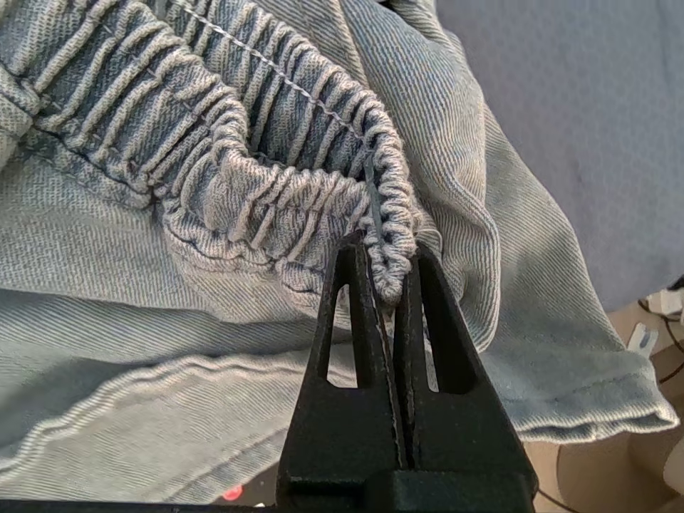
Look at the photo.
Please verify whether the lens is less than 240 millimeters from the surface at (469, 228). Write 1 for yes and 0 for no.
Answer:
1
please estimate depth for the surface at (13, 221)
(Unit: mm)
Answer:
141
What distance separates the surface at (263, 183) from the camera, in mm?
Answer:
133
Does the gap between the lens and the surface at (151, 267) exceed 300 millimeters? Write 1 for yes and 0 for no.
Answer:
0
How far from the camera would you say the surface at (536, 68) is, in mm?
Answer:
229
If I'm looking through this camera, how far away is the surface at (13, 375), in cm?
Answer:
16.1
